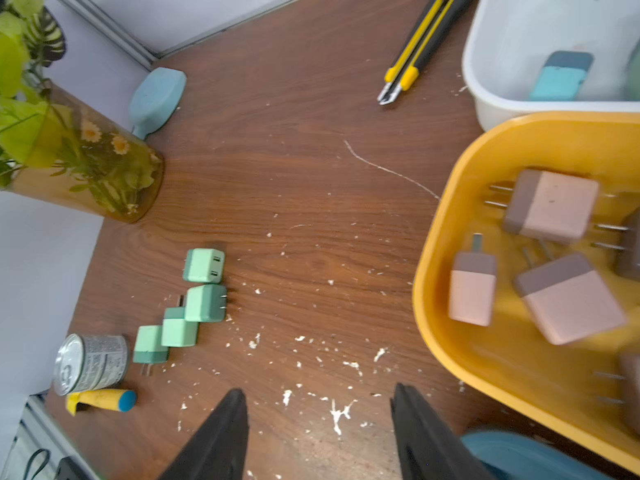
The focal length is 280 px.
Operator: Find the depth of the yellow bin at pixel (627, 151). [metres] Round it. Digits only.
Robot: 0.17
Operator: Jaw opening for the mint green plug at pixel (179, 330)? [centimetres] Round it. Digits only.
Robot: 5
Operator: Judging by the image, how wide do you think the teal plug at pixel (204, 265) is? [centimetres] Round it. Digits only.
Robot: 5
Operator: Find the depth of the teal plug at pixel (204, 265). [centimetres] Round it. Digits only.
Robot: 37
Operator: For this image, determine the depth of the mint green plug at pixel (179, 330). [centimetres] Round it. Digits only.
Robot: 36
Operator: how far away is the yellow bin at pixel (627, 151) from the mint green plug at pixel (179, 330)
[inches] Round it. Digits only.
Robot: 17
